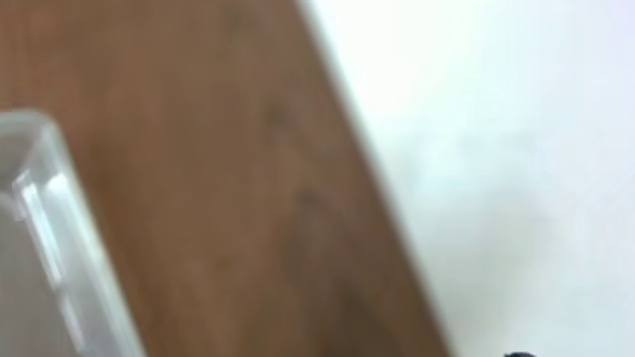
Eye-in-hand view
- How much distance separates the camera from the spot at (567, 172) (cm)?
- The camera is 44.6 cm from the spot at (567, 172).
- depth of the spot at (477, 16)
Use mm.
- Maybe 460 mm.
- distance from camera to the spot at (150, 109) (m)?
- Somewhere near 0.502 m.
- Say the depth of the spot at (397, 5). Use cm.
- Roughly 50.7 cm.
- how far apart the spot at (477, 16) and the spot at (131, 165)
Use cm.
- Roughly 30.9 cm in a straight line.
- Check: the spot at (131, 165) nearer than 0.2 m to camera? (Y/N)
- N
